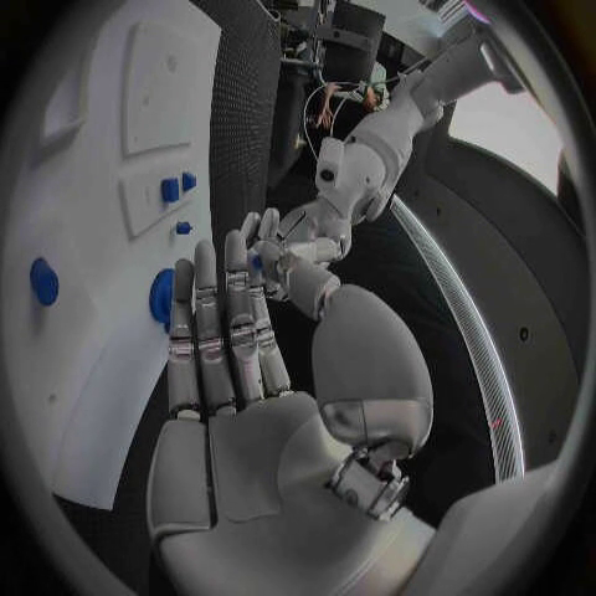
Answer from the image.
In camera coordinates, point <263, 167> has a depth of 0.543 m.
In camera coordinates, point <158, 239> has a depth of 0.159 m.
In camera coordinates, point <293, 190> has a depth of 1.921 m.
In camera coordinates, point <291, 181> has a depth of 2.107 m.
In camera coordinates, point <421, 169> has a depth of 1.751 m.
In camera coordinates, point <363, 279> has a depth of 1.231 m.
